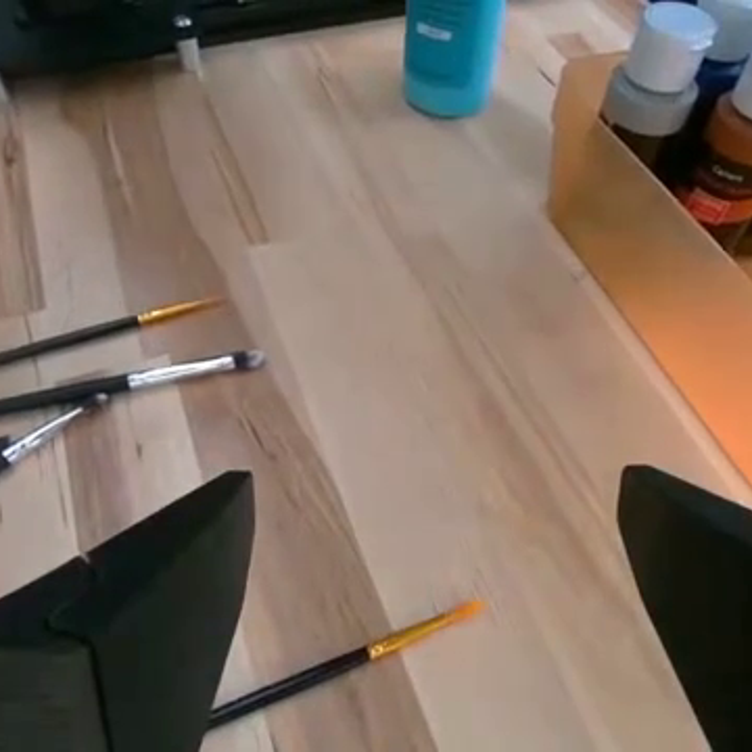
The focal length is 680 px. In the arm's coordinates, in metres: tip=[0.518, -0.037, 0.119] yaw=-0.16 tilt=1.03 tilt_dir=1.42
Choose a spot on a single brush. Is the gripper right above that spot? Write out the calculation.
Single brush: at (339, 667)
Going straight down, the gripper lands at: (428, 686)
Error right in the picture: about -0.027 m
Error up in the picture: about 0.005 m
Picture right, in the arm's axes = (cos(yaw), sin(yaw)) = (cos(-0.16), sin(-0.16)) = (0.987, -0.159)
Picture up, in the arm's axes = (-sin(yaw), cos(yaw)) = (0.159, 0.987)
Move = error right * picture right + error up * picture up = -0.027 * (0.987, -0.159) + 0.005 * (0.159, 0.987) = (-0.026, 0.009) m
New position = tip + move = (0.518, -0.037) + (-0.026, 0.009) = (0.492, -0.028) m
Length of the move = sqrt((-0.026)^2 + 0.009^2) = 0.028 m
Lined up (within 0.02 m)? 0.028 >= 0.02, so no
